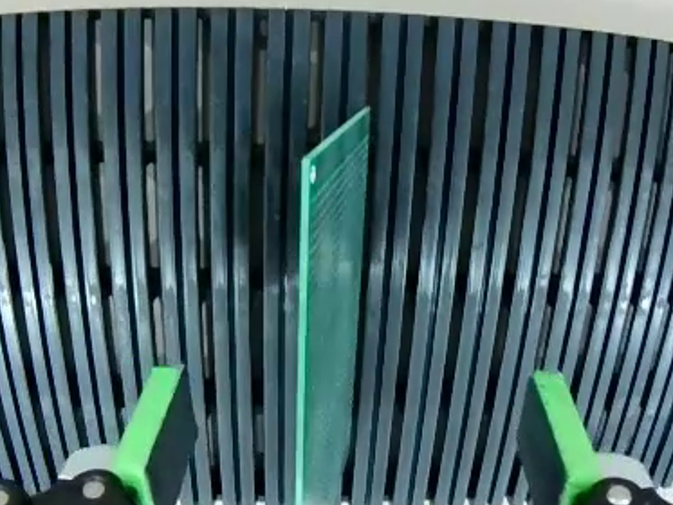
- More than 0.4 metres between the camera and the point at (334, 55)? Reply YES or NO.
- NO
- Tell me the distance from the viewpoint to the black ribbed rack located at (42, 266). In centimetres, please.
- It's 19.0 centimetres away.
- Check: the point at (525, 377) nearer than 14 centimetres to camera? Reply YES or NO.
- NO
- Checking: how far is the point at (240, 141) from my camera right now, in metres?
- It's roughly 0.181 metres from the lens.
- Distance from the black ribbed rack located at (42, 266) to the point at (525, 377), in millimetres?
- It's about 164 millimetres.
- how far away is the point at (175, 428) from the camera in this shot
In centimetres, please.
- I'd estimate 12.8 centimetres.
